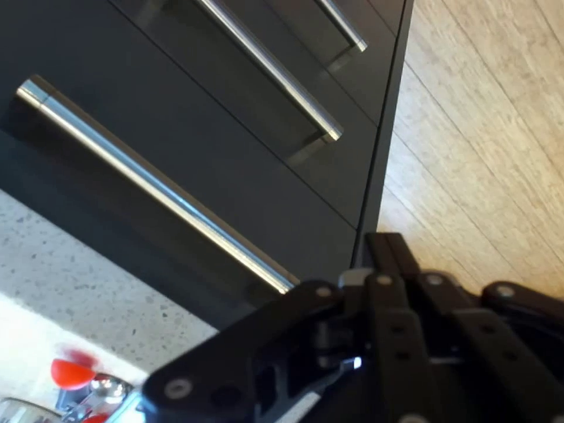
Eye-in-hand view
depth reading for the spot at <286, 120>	36 centimetres
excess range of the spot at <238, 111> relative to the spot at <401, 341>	24 centimetres
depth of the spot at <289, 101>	37 centimetres
